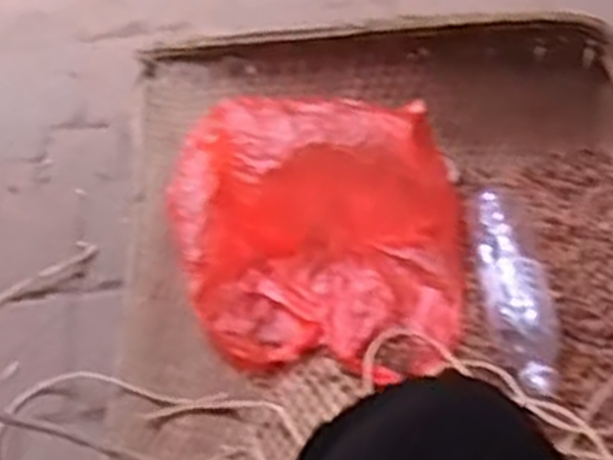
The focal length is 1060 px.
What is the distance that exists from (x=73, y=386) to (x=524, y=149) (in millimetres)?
559

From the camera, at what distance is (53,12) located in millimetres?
1437

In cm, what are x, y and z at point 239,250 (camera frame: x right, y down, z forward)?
(-6.9, 2.1, 109.0)

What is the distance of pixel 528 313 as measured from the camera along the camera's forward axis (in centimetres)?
101.4

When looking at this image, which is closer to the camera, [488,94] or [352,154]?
[352,154]

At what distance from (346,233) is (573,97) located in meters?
0.306

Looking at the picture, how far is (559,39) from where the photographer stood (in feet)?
3.778

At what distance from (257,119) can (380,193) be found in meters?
0.148

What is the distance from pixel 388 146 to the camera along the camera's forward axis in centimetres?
107.3

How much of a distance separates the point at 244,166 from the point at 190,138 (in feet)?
0.303

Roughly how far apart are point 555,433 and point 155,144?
1.820 ft

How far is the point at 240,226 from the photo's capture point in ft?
3.564

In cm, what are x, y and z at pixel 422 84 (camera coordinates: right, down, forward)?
(13.0, -16.4, 119.4)

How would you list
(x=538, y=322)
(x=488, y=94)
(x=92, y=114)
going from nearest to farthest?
(x=538, y=322) → (x=488, y=94) → (x=92, y=114)

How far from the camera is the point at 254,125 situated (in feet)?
3.574

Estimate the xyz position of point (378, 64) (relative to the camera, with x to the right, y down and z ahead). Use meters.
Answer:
(0.081, -0.186, 1.191)

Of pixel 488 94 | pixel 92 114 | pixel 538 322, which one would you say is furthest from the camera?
pixel 92 114

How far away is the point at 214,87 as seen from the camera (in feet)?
4.092

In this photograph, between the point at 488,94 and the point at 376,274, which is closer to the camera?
the point at 376,274

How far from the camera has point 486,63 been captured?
3.864 feet

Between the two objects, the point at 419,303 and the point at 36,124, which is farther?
the point at 36,124

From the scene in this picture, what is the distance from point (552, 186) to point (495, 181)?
2.45 inches

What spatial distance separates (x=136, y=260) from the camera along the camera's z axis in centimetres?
110.4
